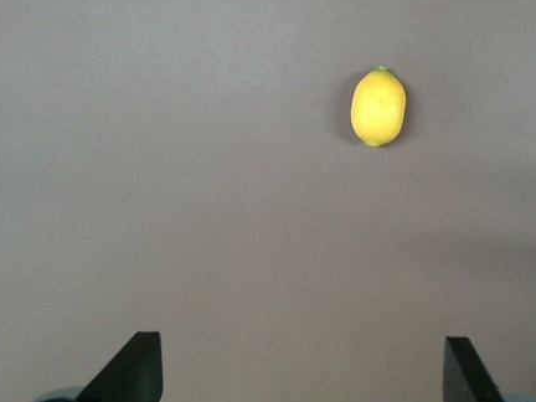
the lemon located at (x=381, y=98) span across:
0.061 m
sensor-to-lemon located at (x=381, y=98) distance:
0.540 m
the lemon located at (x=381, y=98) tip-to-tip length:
0.087 m
